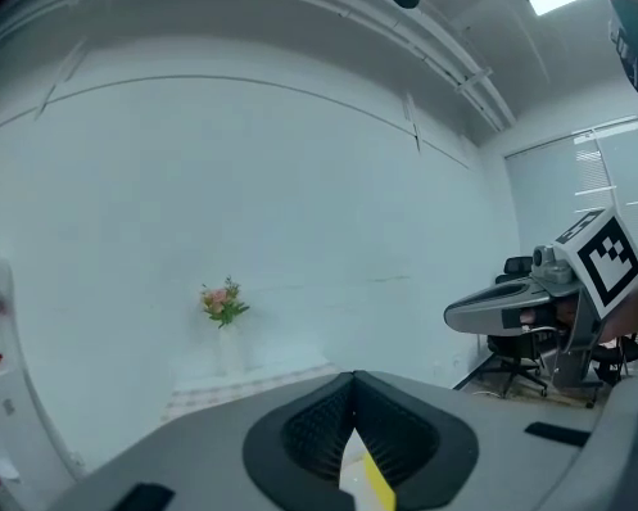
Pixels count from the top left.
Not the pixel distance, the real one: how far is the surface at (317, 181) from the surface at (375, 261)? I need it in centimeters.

About 50.0cm.

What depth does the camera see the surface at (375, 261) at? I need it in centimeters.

About 99.8cm.

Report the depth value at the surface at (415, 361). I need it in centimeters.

About 99.4cm.

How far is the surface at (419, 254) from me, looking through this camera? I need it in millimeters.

About 1151mm.

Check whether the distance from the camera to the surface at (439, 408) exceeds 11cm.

No.

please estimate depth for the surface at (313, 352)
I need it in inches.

About 30.7in.

